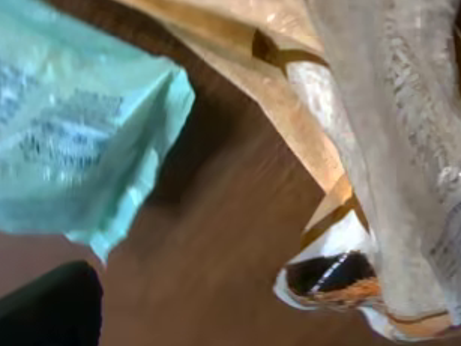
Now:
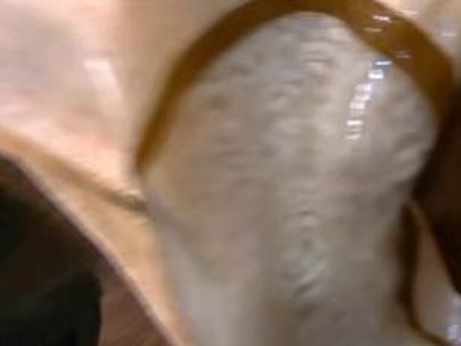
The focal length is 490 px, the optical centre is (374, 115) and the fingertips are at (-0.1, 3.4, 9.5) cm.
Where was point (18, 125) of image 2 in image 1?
out of view
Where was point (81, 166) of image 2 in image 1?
[249, 20]
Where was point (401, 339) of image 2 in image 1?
out of view
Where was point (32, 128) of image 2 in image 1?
out of view
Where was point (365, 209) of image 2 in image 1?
[432, 21]
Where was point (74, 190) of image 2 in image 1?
[223, 60]
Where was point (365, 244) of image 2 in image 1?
[434, 48]
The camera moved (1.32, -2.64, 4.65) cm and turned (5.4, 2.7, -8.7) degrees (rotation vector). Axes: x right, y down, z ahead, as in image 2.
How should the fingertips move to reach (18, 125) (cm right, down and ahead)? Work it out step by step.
In image 1: out of view, so can't triangulate
Estimated depth ≈ 7.9 cm
Right of the camera = (x − centre x) × depth / focal length = (18 − 374) × 7.9 / 490 = -5.7 cm
Down from the camera = (y − centre y) × depth / focal length = (125 − 115) × 7.9 / 490 = 0.2 cm
Offset = (right, down, depth) − fingertips = (-5.7, 0.2, 7.9) − (-0.1, 3.4, 9.5) = (-5.6, -3.2, -1.6) cm
Between the fingers? no
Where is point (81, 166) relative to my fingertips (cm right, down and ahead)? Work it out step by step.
In image 1: (249, 20)
Lens distortion: small
Corrected for the turn = (249, 20) rotated by (-5.4, -2.7, 8.7) degrees = (239, 47)
Shift in x = 239 − 81 = 158 px
Pixels from centre = 239 − 374 = -135 px
Depth = (focal length × move right − pixels from centre × move ahead) / shift = (490 × 1.32 − (-135) × 4.65) / 158 = (646.8 − (-627.75)) / 158 = 1274.55 / 158 = 8.1 cm
Right of the camera = (x − centre x) × depth / focal length = (81 − 374) × 8.1 / 490 = -4.8 cm
Down from the camera = (y − centre y) × depth / focal length = (166 − 115) × 8.1 / 490 = 0.8 cm
Offset = (right, down, depth) − fingertips = (-4.8, 0.8, 8.1) − (-0.1, 3.4, 9.5) = (-4.7, -2.6, -1.4) cm
Between the fingers? no
